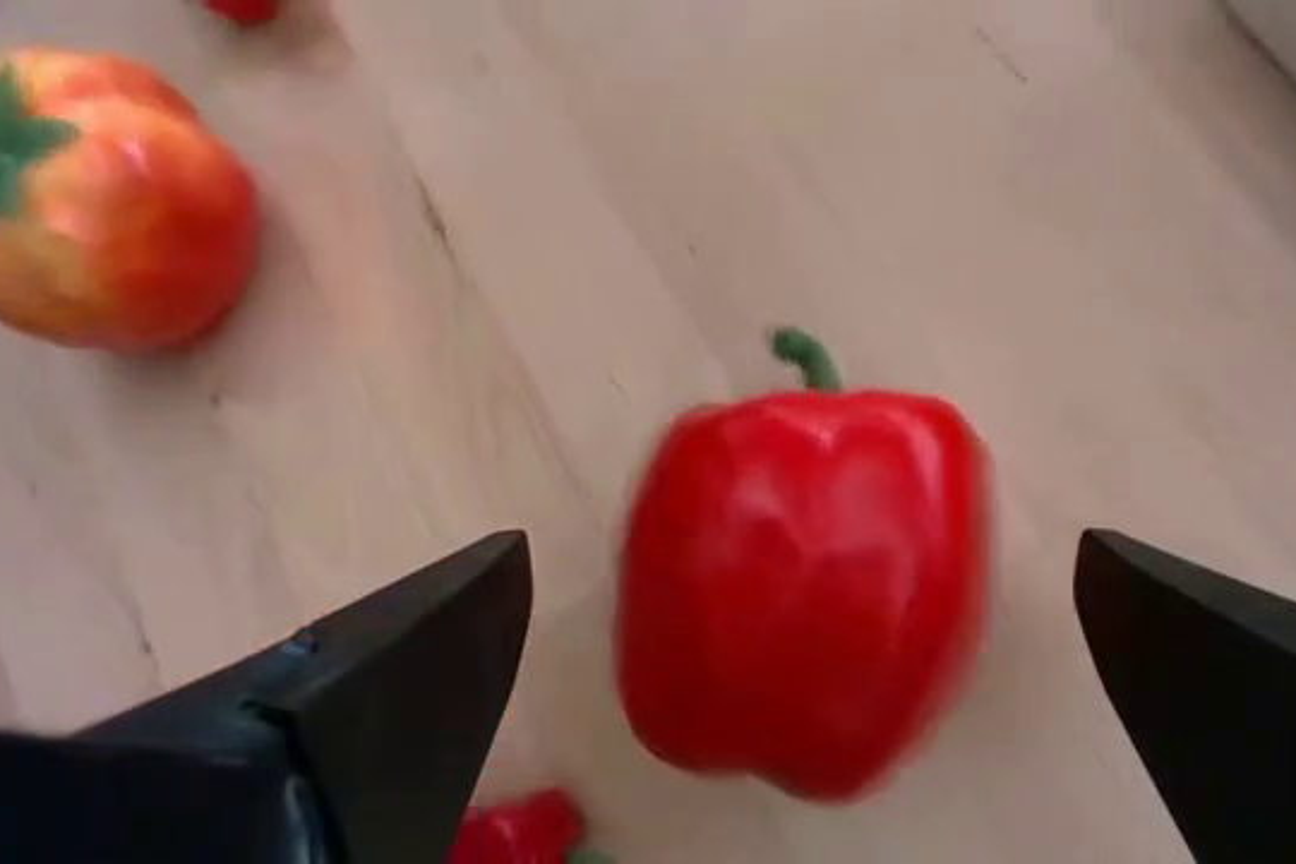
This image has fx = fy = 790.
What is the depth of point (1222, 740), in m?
0.086
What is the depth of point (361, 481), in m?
0.234
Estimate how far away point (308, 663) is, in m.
0.068
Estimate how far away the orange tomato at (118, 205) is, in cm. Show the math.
Physical size ≈ 7.9 cm
Endpoints: (118, 58), (118, 349)
Size in the image = 349 − 58 = 291 px
Distance from the camera = focal length × physical size / size in the image = 790 × 7.9 / 291 = 21.4 cm
